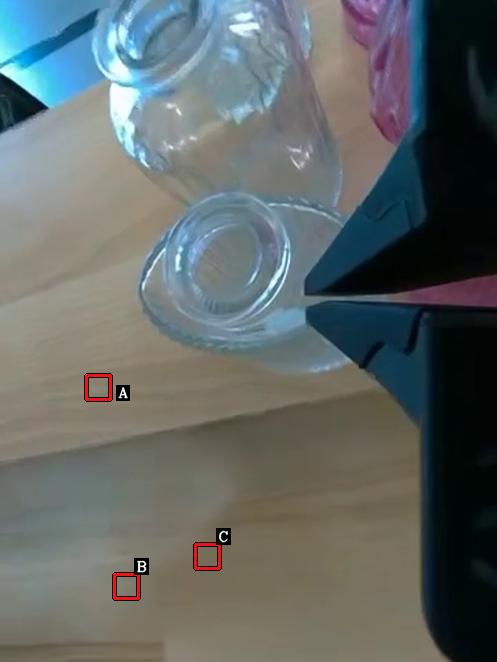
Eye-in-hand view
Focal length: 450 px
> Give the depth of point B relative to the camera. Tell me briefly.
24.1 centimetres, roughly.
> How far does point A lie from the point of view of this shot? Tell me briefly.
About 21.7 centimetres from the camera.
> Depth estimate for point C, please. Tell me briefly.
I'd estimate 22.7 centimetres.
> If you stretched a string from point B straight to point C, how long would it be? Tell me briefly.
They're about 5.4 centimetres apart.
